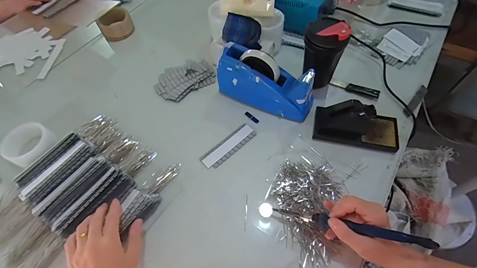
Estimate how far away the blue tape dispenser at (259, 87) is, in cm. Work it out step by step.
Edges: (217, 65), (313, 98)
True span ≈ 21.7 cm
Apparent span = √((313 - 217)² + (98 - 65)²) = 102 px
Focal length ≈ 250 px
Depth = focal length × true span / apparent span = 250 × 21.7 / 102 = 53.2 cm
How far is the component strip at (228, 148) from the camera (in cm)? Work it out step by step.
Edges: (205, 165), (252, 128)
True span ≈ 12.6 cm
Apparent span = √((252 - 205)² + (165 - 128)²) = 60 px
Depth = focal length × true span / apparent span = 250 × 12.6 / 60 = 52.5 cm
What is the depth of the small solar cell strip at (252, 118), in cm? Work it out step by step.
Edges: (245, 112), (258, 122)
True span ≈ 3.7 cm
Apparent span = √((258 - 245)² + (122 - 112)²) = 16 px
Depth = focal length × true span / apparent span = 250 × 3.7 / 16 = 57.8 cm
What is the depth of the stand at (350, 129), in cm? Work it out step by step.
Edges: (314, 116), (397, 130)
True span ≈ 16.6 cm
Apparent span = √((397 - 314)² + (130 - 116)²) = 84 px
Depth = focal length × true span / apparent span = 250 × 16.6 / 84 = 49.4 cm
